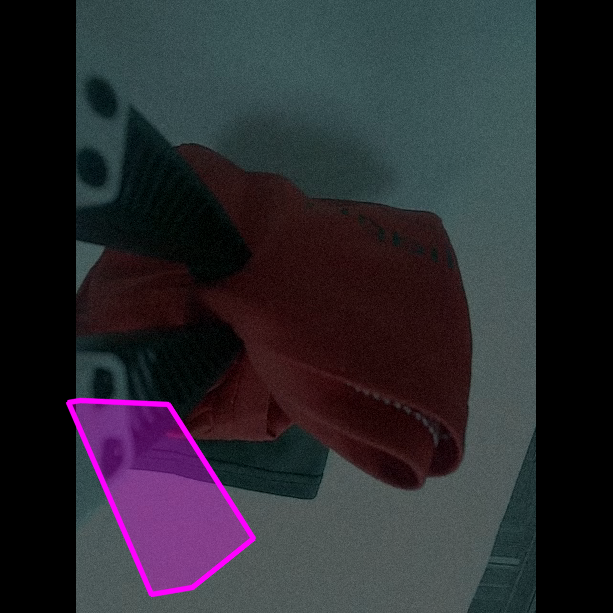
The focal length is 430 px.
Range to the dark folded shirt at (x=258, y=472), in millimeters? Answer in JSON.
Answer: {"estimate_mm": 297}
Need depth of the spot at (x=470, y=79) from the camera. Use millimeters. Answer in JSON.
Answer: {"estimate_mm": 271}
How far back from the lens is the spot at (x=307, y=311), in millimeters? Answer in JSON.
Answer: {"estimate_mm": 114}
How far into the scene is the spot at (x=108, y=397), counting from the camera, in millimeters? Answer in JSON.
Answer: {"estimate_mm": 76}
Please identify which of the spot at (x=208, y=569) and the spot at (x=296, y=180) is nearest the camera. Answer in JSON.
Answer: {"estimate": "spot at (x=296, y=180)"}
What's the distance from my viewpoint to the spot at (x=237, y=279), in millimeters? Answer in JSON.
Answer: {"estimate_mm": 119}
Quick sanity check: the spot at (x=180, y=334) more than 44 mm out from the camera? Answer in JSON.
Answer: {"estimate": true}
